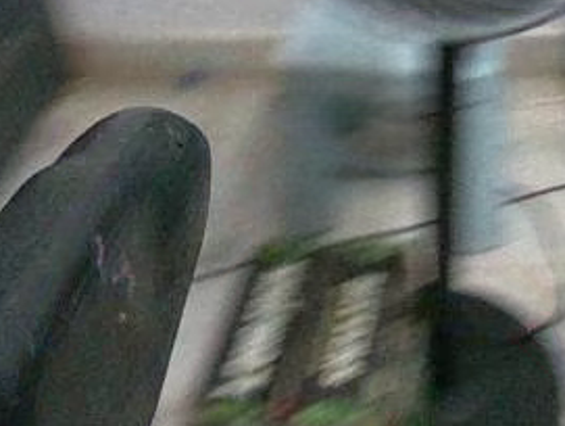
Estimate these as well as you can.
Find the distance between pixel 55,285 and the camera. Reply in plain English. Pixel 55,285 appears at a camera distance of 6.8 cm.
Need the farther of pixel 455,159 and pixel 134,401 from the camera. Reply in plain English. Between pixel 455,159 and pixel 134,401, the greater distance from the camera belongs to pixel 455,159.
What's the distance from my viewpoint to pixel 388,401? Reply in plain English. Looking through the camera, pixel 388,401 is about 80.5 cm away.
How far does pixel 457,184 lie from the point of view of this shot? Reply in plain English. The distance between the lens and pixel 457,184 is 78.7 cm.
